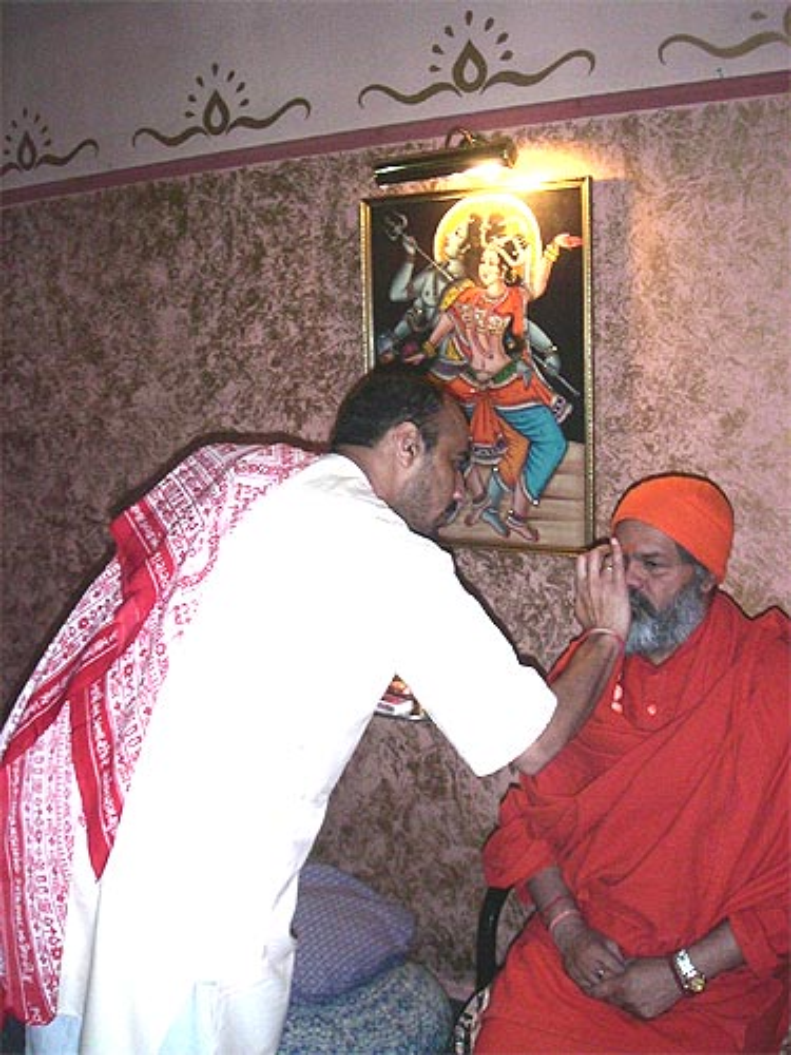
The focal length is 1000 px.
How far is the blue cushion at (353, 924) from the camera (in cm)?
235.9
